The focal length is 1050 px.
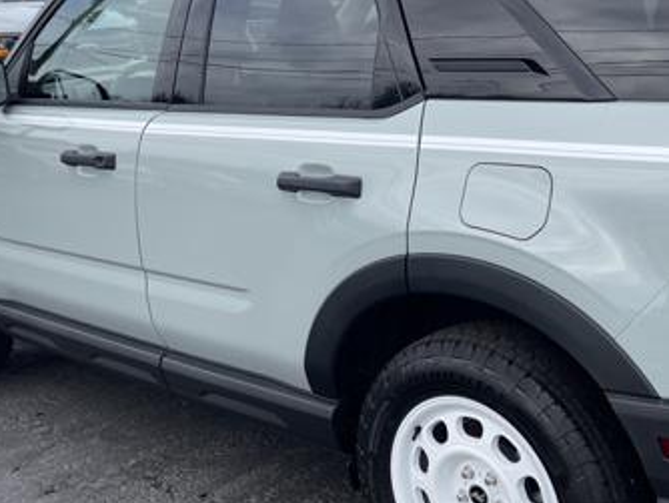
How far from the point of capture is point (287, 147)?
114 inches

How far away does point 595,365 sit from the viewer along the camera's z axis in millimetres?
2284

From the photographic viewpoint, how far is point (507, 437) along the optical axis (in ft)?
8.30

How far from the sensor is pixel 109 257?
3.59 meters

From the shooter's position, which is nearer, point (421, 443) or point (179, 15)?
point (421, 443)

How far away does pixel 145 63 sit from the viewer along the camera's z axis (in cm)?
348

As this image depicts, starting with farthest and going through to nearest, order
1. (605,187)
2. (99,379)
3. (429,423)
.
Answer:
(99,379) > (429,423) > (605,187)

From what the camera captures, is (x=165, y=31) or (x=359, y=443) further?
(x=165, y=31)

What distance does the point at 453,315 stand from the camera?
278cm

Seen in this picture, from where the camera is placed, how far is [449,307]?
2.76m

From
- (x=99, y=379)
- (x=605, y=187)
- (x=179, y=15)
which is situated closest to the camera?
(x=605, y=187)

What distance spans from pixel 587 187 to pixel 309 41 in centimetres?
106

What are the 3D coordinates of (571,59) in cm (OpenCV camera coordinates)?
(54, -44, 235)

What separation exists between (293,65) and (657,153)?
3.98 ft

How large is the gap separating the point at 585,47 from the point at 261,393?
4.70 ft

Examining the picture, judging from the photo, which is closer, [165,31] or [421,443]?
[421,443]

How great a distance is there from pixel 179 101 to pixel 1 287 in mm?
1334

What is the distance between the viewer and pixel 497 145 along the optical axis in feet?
7.89

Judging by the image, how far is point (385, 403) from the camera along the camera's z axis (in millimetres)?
2747

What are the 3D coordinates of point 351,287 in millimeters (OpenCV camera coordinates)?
(46, 94, 2751)

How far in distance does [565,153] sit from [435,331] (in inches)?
27.3

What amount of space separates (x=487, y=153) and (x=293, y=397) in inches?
40.8

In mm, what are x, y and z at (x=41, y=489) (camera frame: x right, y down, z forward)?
(-1003, 820, 3765)
